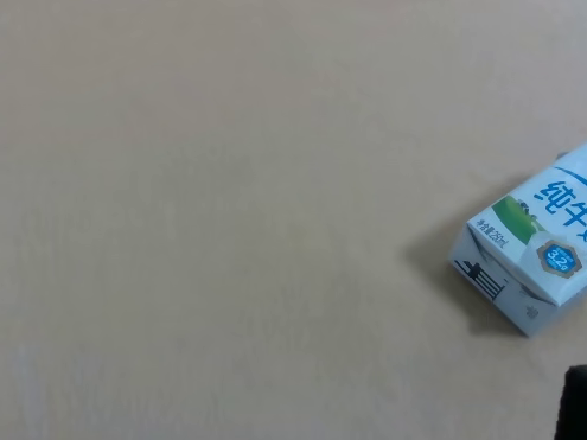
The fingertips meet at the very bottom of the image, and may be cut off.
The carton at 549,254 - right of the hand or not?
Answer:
Yes
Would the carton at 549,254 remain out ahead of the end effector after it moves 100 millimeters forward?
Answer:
Yes
